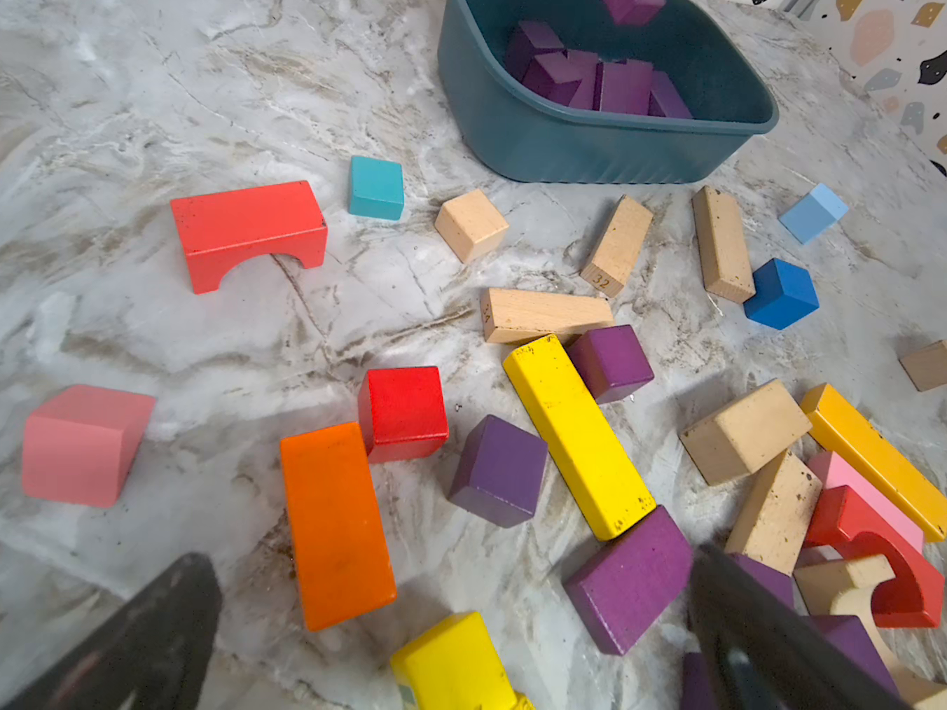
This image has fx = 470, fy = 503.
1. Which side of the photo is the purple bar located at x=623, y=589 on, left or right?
right
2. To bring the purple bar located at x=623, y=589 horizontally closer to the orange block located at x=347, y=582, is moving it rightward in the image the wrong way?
yes
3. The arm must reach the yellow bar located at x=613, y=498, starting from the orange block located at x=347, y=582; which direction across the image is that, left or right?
right
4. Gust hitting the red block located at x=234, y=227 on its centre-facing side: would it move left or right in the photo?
left
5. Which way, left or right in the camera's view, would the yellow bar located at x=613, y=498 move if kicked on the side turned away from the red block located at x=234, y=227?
left
